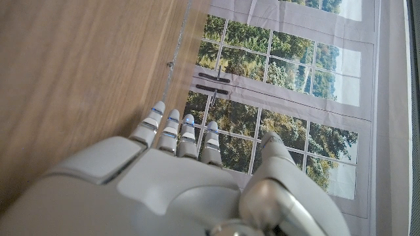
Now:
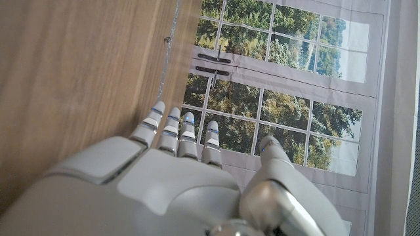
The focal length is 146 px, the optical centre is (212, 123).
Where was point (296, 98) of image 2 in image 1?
[293, 118]
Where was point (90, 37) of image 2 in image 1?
[98, 72]
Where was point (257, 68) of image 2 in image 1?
[255, 88]
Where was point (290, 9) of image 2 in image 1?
[286, 35]
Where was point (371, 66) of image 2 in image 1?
[365, 90]
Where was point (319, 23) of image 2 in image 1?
[314, 49]
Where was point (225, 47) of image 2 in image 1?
[225, 67]
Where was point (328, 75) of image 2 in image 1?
[324, 98]
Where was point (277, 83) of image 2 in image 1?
[274, 103]
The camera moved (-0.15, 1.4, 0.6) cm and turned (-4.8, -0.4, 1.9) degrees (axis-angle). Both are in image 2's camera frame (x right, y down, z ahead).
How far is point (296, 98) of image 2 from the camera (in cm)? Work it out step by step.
Same point in image 1: (293, 118)
Lens distortion: small
Without the rotation = (293, 118) rotated by (4.8, 0.4, -1.9) degrees = (295, 103)
Disparity in y = 103 - 98 = 5 px, too small to triangulate
Estimated depth ≈ 55.8 cm
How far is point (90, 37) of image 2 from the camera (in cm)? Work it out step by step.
Same point in image 1: (98, 72)
Lens distortion: small, but non-square pixels can throw off triangulation
Estimated depth ≈ 10.1 cm
